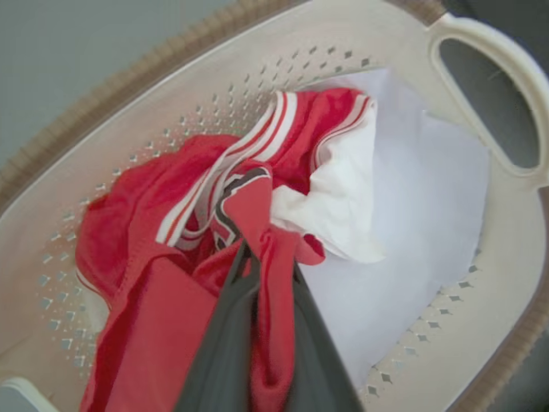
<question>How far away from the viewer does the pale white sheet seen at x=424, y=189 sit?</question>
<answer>21.5 cm.</answer>
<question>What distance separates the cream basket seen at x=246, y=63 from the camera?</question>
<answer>18.5 cm.</answer>
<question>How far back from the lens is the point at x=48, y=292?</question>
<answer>15.8 cm.</answer>
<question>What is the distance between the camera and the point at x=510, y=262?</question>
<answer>17.5 cm.</answer>
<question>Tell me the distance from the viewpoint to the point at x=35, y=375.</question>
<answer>12.5 cm.</answer>
